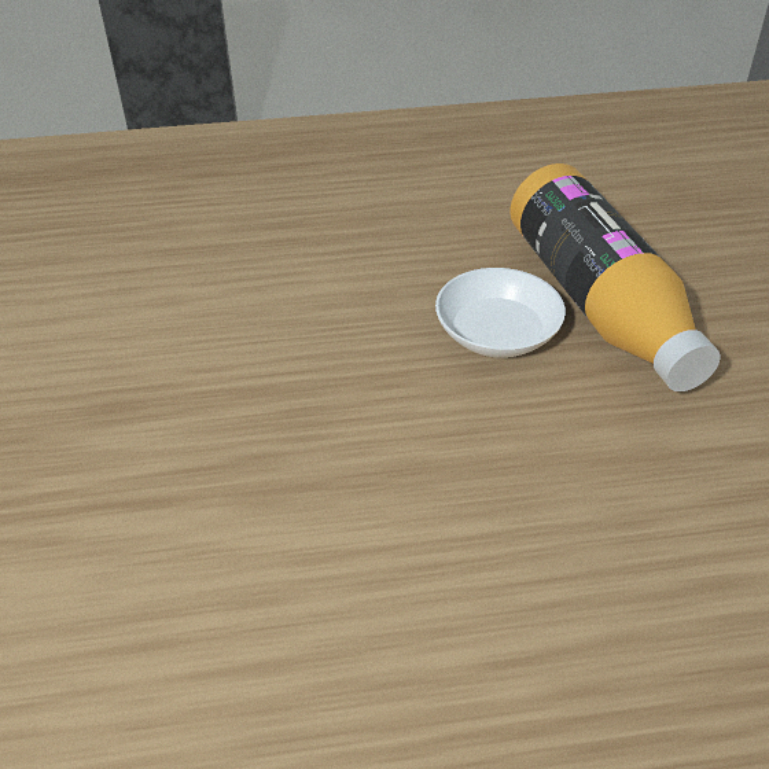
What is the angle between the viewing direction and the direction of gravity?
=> 46 deg
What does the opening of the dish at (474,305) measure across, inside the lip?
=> 7 cm
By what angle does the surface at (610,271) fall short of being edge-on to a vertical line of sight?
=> 53 deg
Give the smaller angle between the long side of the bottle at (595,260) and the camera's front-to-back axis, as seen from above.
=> 18 deg
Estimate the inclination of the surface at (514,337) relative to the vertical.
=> 90 deg
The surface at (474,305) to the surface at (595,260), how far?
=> 8 cm
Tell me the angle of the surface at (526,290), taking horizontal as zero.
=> 54 deg
